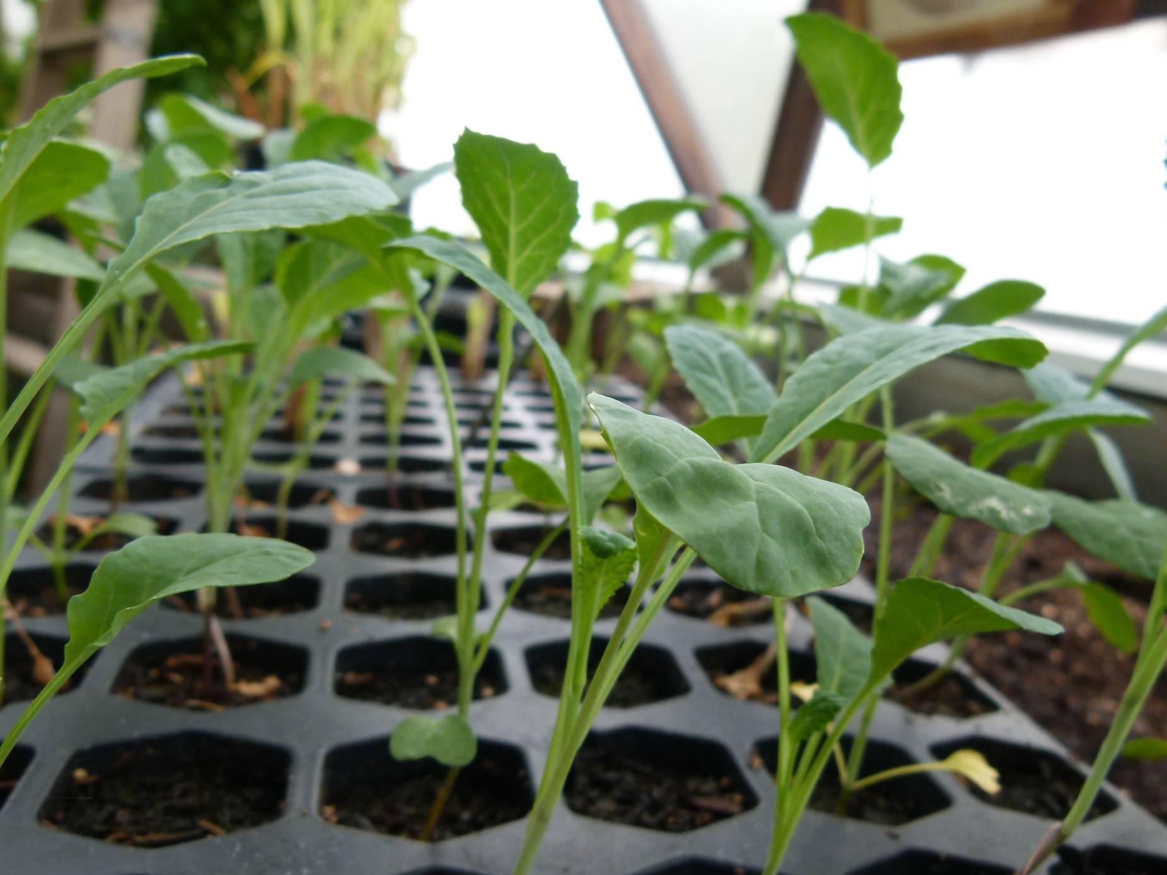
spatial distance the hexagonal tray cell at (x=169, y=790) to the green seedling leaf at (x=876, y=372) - 0.152 metres
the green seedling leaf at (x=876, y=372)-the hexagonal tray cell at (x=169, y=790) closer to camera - the green seedling leaf
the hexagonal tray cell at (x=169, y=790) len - 0.046 metres
